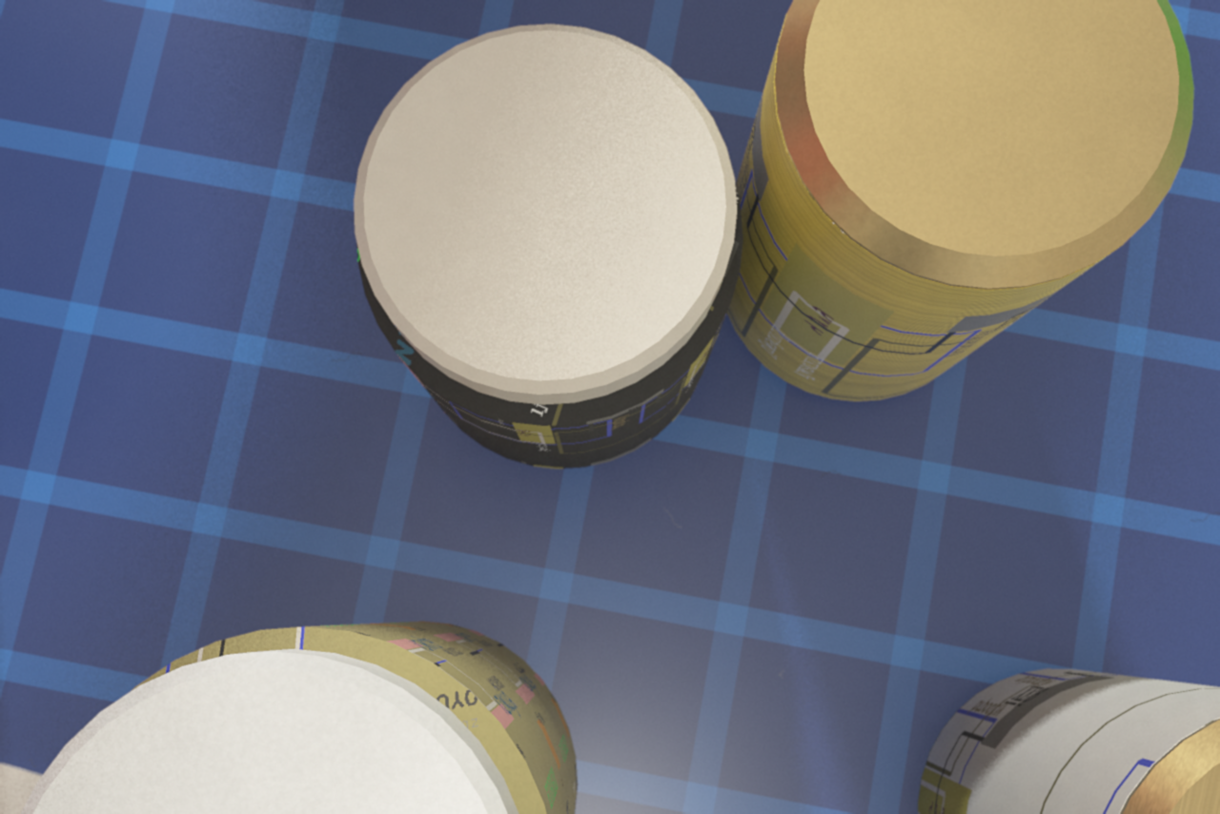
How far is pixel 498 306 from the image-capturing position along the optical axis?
227mm

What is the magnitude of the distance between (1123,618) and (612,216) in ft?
0.559

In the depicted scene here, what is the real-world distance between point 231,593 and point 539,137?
14.7 centimetres

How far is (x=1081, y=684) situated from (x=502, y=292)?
5.51 inches

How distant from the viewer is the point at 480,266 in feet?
0.748

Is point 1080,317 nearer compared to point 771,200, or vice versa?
point 771,200

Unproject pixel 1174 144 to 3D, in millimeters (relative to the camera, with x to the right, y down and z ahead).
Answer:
(87, -41, 210)

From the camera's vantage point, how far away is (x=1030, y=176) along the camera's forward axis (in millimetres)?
208

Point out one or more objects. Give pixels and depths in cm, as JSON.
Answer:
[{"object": "can", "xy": [945, 175], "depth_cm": 20.8}]

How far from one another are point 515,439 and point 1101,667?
151 millimetres

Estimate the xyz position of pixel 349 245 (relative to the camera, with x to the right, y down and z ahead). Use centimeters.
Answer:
(-6.4, -3.9, 33.2)

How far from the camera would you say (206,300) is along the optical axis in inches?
12.98

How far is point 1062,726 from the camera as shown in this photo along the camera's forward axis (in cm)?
24.6

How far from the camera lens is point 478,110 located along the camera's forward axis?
0.232 m

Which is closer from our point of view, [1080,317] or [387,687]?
[387,687]

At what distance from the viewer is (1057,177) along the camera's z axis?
0.683 ft

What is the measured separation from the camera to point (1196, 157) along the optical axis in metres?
0.336

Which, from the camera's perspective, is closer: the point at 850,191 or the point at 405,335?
the point at 850,191
